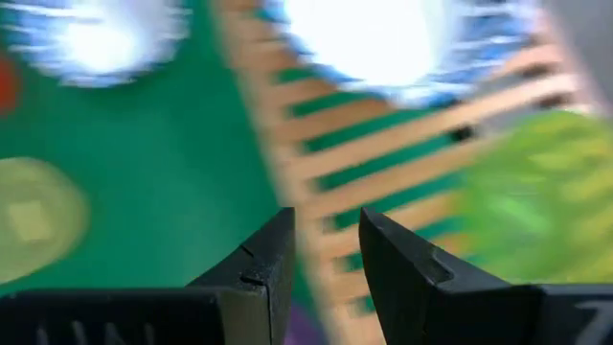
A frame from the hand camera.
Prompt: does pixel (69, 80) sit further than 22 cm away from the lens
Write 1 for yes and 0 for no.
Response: 1

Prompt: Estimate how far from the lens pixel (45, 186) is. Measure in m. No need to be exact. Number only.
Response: 0.34

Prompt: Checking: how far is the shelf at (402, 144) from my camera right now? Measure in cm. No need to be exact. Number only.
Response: 23

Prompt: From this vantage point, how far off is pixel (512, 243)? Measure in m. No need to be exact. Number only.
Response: 0.17

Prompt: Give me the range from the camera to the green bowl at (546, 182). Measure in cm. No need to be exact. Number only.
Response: 18

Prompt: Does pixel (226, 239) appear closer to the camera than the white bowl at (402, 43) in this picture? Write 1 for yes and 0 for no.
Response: 0

